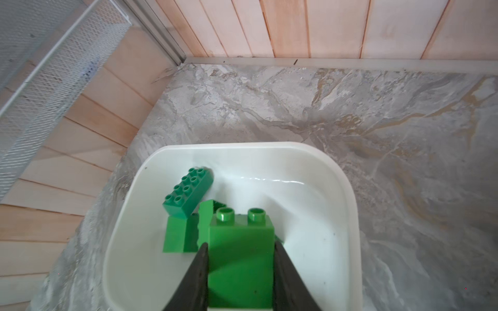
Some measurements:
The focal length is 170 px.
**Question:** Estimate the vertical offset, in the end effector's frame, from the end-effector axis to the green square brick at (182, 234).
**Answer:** 8.2 cm down

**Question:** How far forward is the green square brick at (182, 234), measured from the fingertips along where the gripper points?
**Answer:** 7.8 cm

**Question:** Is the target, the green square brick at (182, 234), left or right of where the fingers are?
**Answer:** left

